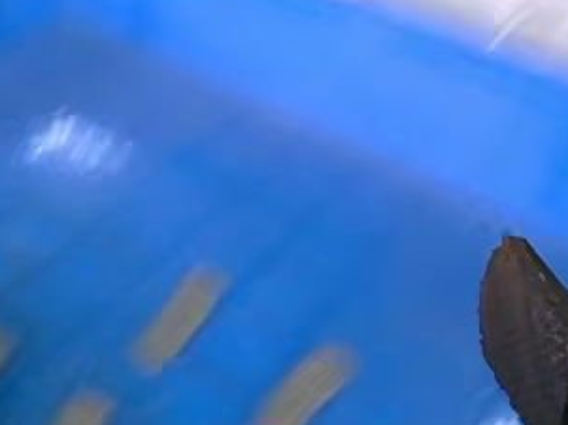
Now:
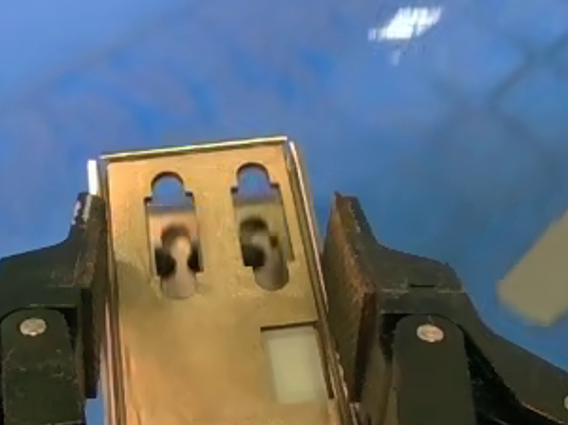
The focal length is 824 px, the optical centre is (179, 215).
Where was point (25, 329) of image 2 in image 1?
on the gripper
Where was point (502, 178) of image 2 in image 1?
out of view
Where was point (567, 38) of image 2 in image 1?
[3, 208]
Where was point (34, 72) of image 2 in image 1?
out of view
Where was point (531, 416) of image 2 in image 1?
on the gripper
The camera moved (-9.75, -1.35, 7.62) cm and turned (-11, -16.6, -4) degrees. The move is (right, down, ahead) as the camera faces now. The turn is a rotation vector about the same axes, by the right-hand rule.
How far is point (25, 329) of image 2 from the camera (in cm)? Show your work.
Match in image 1: it moves with the camera, so can't triangulate
Depth by eye: about 12.0 cm
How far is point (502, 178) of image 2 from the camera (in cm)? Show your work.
Match in image 1: out of view, so can't triangulate
Depth by eye: about 23.3 cm
